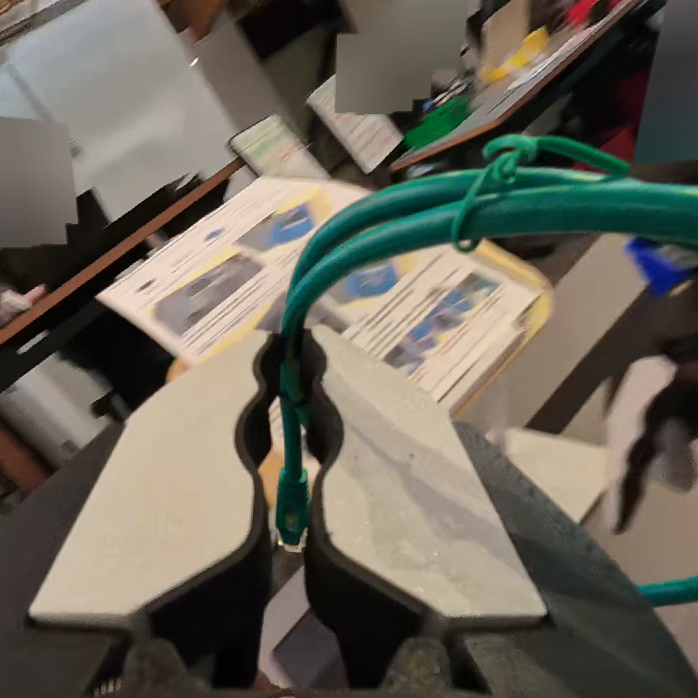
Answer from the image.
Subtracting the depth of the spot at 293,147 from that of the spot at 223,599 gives -1.6 meters.
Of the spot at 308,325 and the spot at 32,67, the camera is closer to the spot at 308,325.
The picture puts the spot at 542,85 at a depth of 2.5 meters.
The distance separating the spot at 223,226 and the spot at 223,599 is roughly 0.6 meters.
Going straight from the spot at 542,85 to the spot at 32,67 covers 3.8 meters.
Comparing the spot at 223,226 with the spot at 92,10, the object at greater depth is the spot at 92,10.
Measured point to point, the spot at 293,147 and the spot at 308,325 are 1.3 meters apart.
